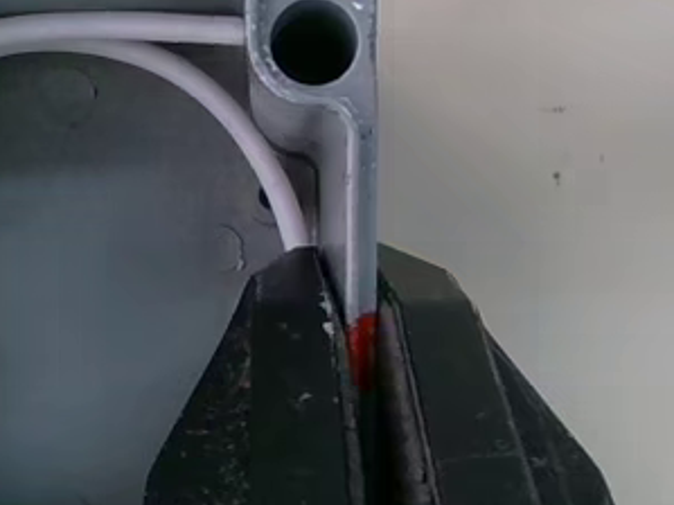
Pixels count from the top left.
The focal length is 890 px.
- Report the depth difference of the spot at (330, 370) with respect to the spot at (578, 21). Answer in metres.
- That's about -0.049 metres.
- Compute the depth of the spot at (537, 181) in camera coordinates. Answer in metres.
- About 0.120 metres from the camera.
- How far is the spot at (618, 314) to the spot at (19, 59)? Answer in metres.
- They're about 0.084 metres apart.
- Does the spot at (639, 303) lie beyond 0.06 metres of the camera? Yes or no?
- Yes
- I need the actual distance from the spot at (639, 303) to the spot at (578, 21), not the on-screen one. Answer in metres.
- Close to 0.038 metres.
